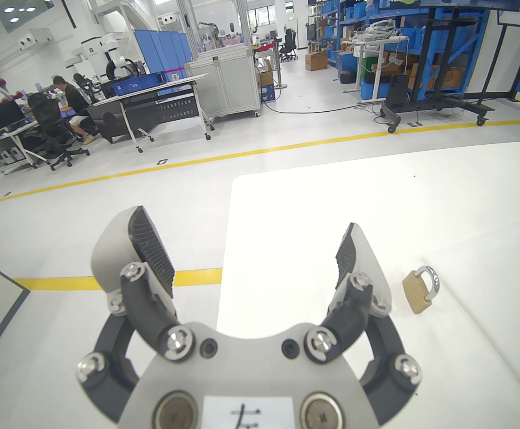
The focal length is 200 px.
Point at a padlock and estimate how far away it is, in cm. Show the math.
Position in the image: (419, 298)
Edges: (414, 271), (430, 305)
Span in the image = √((430 - 414)² + (305 - 271)²) = 38 px
True span ≈ 4.1 cm
Distance = focal length · true span / span in the image = 200 · 4.1 / 38 = 21.6 cm
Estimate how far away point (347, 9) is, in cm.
331.3
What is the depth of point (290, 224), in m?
0.374
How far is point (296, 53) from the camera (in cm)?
599.5
